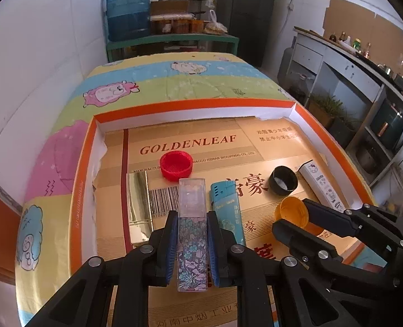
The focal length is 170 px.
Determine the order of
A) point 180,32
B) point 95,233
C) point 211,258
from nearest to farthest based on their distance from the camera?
point 211,258
point 95,233
point 180,32

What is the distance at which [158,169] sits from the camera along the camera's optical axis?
166mm

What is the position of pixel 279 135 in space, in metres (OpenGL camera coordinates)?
(0.109, 0.039, -0.223)

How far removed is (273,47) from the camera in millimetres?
1781

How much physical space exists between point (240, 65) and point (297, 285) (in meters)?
0.527

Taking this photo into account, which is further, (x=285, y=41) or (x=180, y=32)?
(x=285, y=41)

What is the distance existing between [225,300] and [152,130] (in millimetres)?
195

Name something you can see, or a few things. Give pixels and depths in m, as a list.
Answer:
- orange cap (290, 210): 0.130 m
- cartoon quilt (169, 81): 0.318 m
- orange-rimmed tray (186, 104): 0.204 m
- red cap (176, 166): 0.164 m
- gold box (140, 203): 0.122 m
- teal lighter (226, 211): 0.130 m

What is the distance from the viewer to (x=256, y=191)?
159mm

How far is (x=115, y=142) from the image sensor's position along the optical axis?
0.189 meters

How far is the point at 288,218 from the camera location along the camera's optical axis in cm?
12.8

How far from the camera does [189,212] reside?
120mm

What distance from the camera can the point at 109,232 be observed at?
121 millimetres

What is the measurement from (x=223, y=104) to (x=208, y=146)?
0.067 metres

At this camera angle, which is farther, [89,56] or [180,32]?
[180,32]

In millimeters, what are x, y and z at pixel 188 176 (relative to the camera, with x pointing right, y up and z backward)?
(-12, -12, -160)

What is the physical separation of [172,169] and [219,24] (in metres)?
1.151

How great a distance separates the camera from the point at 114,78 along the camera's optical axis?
1.095 feet
